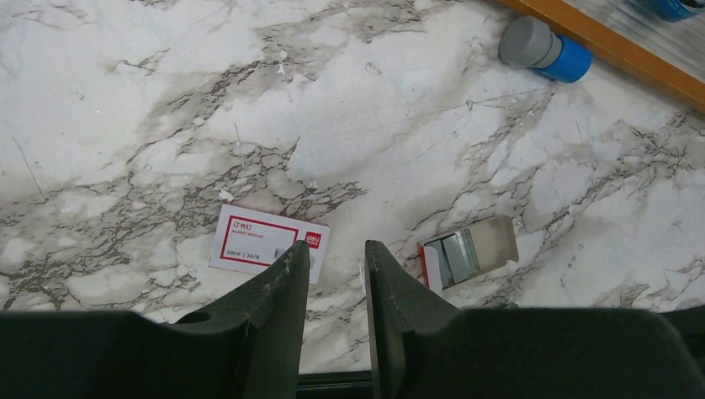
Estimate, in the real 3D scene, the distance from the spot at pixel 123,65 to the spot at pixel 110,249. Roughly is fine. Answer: approx. 11 cm
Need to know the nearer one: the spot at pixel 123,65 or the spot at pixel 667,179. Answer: the spot at pixel 123,65
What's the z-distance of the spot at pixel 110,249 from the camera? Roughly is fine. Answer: approx. 21 cm
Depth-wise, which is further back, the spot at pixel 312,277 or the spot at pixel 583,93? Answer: the spot at pixel 583,93
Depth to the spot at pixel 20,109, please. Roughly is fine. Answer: approx. 19 cm
